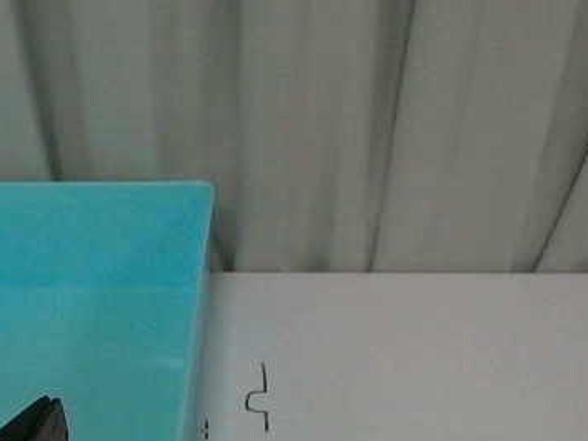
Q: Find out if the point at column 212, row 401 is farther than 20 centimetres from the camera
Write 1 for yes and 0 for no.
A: 1
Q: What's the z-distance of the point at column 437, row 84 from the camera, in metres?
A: 0.514 metres.
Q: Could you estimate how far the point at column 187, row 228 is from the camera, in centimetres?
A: 53.9 centimetres.
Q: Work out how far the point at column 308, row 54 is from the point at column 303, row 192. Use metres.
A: 0.114 metres.
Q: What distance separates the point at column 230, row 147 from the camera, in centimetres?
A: 53.7 centimetres.
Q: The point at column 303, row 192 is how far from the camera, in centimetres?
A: 55.2 centimetres.
